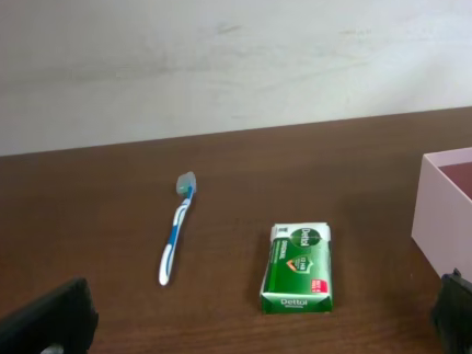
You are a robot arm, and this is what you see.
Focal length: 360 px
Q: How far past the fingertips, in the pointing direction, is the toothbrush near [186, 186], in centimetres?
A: 33.2 centimetres
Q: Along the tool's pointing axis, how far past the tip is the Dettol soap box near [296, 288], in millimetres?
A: 139 millimetres
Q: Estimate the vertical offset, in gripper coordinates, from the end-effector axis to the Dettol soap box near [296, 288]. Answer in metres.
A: down: 0.134 metres
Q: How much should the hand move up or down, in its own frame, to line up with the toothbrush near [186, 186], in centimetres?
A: down: 14.9 centimetres
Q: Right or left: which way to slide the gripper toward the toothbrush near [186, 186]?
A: left
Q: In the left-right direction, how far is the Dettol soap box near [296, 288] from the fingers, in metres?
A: right: 0.023 metres
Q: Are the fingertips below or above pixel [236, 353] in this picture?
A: above
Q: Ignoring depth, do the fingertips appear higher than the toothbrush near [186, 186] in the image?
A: no
